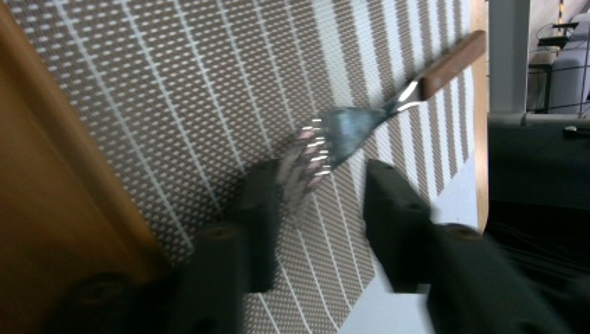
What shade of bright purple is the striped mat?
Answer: It's not purple; it's grey and white.
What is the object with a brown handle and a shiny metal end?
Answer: It is a metal kitchen utensil that looks like a spatula or server.
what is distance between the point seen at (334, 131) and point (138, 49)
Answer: About 7.5 cm
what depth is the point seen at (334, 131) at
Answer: About 12.2 cm
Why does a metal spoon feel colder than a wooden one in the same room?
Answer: Metal conducts heat away from your hand faster than wood does.
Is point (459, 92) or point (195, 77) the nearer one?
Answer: Point (195, 77)
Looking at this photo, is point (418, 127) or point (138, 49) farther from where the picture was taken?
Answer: Point (418, 127)
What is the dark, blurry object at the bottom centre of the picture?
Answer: A robot gripper
